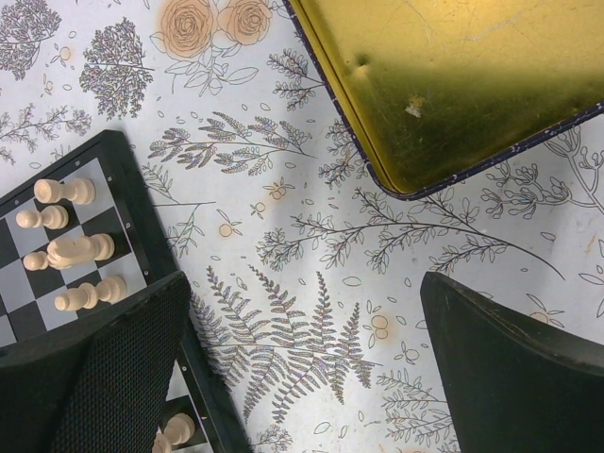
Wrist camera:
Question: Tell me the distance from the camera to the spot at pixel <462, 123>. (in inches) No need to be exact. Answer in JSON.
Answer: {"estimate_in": 8}

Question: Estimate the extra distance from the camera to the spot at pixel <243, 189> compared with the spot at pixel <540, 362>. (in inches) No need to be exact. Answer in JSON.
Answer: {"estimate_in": 7}

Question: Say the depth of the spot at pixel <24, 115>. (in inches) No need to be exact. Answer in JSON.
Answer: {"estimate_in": 12}

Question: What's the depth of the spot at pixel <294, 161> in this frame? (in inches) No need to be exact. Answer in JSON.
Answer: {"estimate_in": 9}

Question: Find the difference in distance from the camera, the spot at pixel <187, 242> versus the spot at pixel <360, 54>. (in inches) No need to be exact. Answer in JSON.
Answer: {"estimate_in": 2}

